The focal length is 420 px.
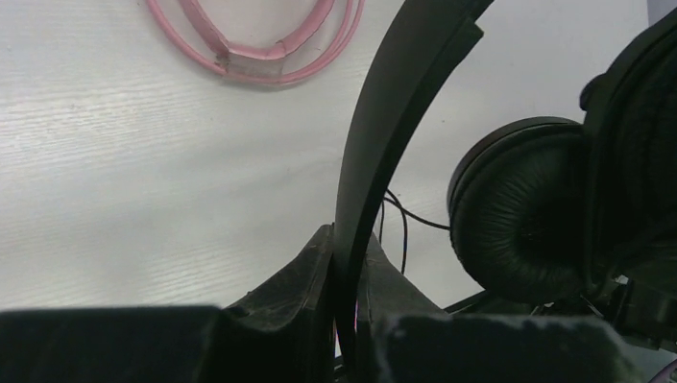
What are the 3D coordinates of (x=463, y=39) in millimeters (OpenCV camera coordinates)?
(21, -25, 68)

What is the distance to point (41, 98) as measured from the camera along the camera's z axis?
0.307 meters

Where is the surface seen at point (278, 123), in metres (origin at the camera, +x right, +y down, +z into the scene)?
(-0.053, -0.062, 0.382)

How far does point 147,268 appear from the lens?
0.343 m

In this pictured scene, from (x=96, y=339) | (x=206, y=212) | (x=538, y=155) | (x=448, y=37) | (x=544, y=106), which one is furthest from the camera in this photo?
(x=544, y=106)

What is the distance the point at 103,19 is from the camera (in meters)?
0.320

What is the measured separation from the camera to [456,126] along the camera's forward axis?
0.472 meters

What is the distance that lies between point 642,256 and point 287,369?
104 mm

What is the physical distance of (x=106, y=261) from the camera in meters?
0.330

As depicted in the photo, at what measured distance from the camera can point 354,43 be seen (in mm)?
412

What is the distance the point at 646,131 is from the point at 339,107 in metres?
0.323

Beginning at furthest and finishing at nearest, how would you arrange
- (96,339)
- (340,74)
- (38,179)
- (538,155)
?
(340,74), (38,179), (538,155), (96,339)

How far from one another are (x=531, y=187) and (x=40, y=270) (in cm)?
33.6

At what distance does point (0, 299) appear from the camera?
30.4 cm

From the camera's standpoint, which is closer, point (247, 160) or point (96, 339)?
point (96, 339)

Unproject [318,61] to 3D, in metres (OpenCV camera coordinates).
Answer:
(-0.018, -0.117, 0.377)

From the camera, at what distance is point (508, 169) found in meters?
0.128

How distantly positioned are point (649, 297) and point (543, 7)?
385 millimetres

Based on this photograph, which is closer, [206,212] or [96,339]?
[96,339]

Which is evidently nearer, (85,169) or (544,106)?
(85,169)

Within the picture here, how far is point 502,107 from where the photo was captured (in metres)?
0.502

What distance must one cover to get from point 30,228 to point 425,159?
1.161 feet

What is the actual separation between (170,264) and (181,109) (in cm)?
12.7
